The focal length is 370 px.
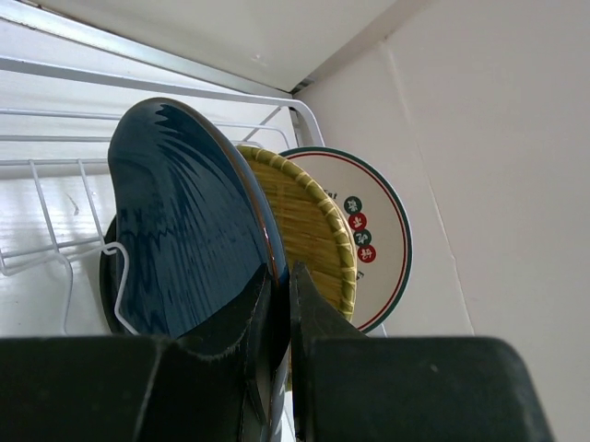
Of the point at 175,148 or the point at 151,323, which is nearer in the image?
the point at 175,148

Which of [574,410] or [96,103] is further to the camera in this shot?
[574,410]

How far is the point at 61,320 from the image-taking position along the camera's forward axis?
0.260 metres

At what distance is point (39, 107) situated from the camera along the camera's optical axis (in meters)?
0.294

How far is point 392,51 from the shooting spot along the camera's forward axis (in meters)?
0.492

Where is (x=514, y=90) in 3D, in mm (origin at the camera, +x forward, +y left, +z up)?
(398, -241, 147)

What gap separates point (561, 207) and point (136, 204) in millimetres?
405

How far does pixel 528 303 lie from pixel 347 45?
406 mm

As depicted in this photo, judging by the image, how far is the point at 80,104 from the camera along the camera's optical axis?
32.0cm

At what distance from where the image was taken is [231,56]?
468mm

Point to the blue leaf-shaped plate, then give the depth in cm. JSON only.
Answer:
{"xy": [183, 230], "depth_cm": 17.3}

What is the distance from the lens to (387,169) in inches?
19.81

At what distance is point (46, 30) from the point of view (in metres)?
0.322

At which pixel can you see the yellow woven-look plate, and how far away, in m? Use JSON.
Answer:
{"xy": [313, 230], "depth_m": 0.236}

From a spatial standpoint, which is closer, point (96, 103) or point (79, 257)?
point (79, 257)

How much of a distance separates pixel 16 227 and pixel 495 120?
0.472m

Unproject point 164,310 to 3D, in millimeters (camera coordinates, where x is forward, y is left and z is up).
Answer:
(191, 69, -46)

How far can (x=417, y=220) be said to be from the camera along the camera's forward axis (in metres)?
0.480

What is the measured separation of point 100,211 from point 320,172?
191mm
